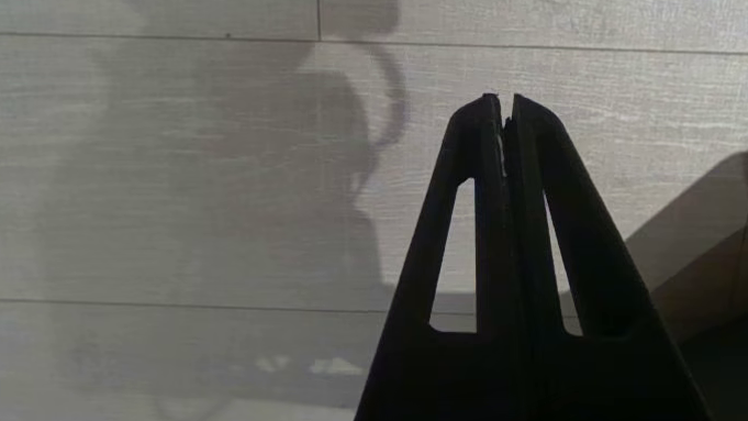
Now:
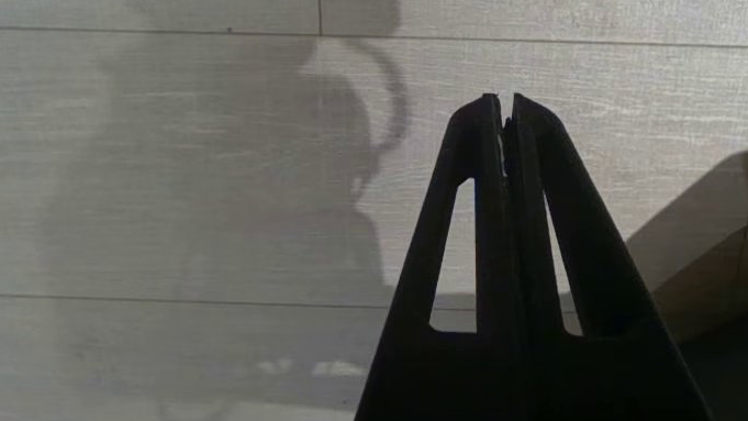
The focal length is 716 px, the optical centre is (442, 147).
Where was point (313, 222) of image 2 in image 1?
[312, 227]
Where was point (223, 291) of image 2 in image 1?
[222, 296]
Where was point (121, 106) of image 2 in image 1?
[119, 111]
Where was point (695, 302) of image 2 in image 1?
[693, 307]
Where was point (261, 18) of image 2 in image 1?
[260, 24]
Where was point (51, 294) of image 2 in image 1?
[49, 298]
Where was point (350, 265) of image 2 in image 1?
[349, 270]
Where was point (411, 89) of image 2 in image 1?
[410, 95]
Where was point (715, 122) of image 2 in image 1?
[713, 128]
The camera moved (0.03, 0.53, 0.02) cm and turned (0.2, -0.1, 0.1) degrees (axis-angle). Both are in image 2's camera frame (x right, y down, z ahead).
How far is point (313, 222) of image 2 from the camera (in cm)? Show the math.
In image 1: (312, 227)
Lens distortion: small
Without the rotation = (312, 227) rotated by (-0.2, 0.1, -0.1) degrees = (313, 230)
Shift in y = 230 - 222 = 8 px, too small to triangulate
Depth: about 48.6 cm
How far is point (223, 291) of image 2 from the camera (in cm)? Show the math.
In image 1: (222, 296)
Lens distortion: small
Without the rotation = (222, 296) rotated by (-0.2, 0.1, -0.1) degrees = (223, 299)
Shift in y = 299 - 291 = 8 px, too small to triangulate
Depth: about 51.0 cm
